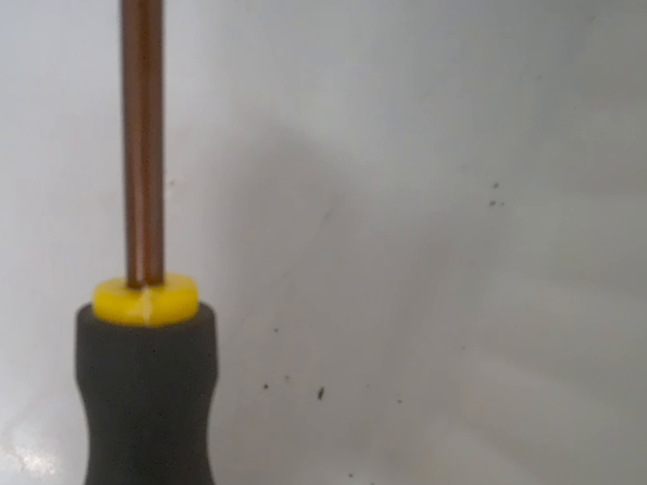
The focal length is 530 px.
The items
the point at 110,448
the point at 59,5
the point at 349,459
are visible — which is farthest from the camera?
the point at 349,459

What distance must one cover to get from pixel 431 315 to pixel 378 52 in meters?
0.049

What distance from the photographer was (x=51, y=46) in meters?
0.099

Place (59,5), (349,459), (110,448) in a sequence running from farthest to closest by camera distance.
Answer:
(349,459), (59,5), (110,448)

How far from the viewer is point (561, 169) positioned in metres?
0.116

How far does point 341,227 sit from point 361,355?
2.6 cm

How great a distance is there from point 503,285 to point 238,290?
52 millimetres

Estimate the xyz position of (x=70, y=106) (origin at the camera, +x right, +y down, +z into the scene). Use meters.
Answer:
(-0.050, -0.025, 0.100)

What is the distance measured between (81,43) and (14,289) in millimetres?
48

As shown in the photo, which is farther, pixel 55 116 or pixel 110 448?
pixel 55 116

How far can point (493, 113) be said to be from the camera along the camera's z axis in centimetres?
11.7

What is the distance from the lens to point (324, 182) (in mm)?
113

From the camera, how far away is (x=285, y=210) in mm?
112

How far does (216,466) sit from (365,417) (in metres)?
0.035

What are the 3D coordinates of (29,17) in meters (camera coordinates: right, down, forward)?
(-0.056, -0.041, 0.097)

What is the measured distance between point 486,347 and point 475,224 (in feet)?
0.075

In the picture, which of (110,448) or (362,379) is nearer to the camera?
(110,448)

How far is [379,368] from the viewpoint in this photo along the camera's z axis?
11.9 centimetres

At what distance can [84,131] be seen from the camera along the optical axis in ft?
0.333

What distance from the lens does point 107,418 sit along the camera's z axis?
0.065m

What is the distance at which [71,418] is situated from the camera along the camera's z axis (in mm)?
105

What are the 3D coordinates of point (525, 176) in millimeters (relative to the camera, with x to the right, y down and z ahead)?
(36, -10, 118)

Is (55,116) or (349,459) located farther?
(349,459)
